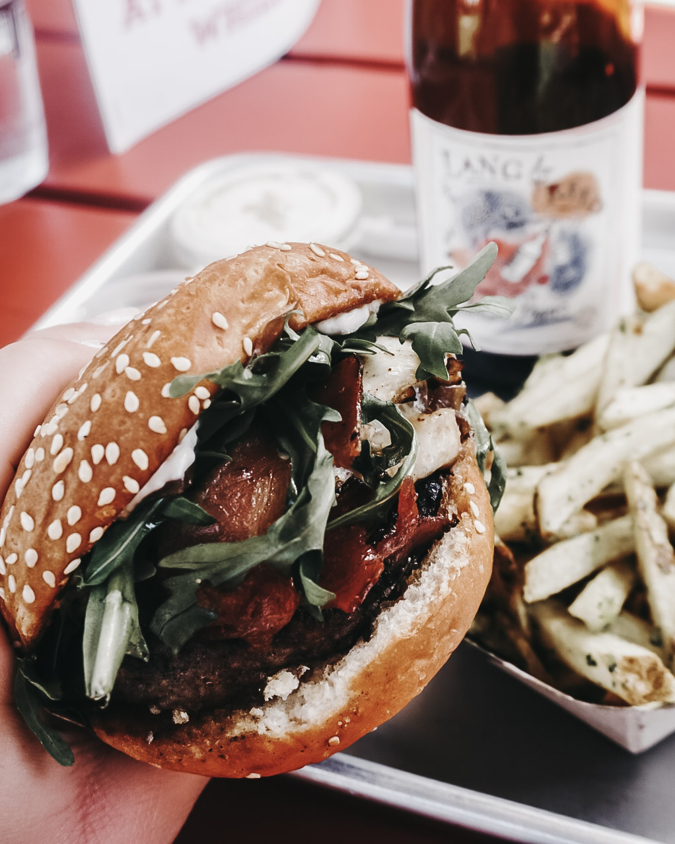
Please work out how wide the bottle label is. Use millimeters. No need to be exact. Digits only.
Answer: 87
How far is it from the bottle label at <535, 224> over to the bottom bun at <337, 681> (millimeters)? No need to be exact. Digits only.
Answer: 197
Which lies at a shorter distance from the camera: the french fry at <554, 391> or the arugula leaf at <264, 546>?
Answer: arugula leaf
